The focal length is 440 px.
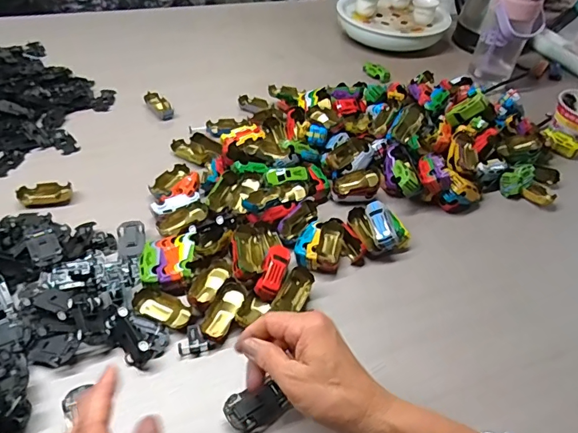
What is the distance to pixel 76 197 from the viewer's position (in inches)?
22.83

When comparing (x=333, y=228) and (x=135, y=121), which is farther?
(x=135, y=121)

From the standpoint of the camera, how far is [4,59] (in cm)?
79.2

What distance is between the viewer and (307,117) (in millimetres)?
676

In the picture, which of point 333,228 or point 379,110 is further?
point 379,110

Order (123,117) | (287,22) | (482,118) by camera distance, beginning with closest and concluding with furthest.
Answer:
(482,118), (123,117), (287,22)

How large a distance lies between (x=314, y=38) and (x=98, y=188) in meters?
0.620

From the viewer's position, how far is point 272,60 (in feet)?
3.157

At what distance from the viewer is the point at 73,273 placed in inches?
18.53

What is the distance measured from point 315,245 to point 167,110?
376 mm

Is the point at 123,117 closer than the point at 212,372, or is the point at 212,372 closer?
the point at 212,372

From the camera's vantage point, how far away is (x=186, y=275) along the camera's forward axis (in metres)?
0.479

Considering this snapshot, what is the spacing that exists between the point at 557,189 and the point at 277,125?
0.432 m

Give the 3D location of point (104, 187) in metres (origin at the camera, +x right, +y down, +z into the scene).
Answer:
(-0.250, -0.040, 0.597)

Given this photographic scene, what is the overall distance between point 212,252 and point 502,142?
48.0 centimetres

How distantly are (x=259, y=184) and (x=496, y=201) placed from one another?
348 millimetres

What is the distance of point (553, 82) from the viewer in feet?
2.891

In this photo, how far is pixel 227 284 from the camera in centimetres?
48.4

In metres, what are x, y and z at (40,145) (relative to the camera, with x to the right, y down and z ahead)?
(-0.367, -0.105, 0.650)

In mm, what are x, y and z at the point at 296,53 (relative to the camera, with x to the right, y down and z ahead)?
(17, -368, 985)

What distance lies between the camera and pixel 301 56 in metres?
0.978

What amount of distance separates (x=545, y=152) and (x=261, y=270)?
51.5 centimetres

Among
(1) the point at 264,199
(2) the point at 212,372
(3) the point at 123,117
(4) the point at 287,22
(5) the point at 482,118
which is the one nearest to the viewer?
(2) the point at 212,372
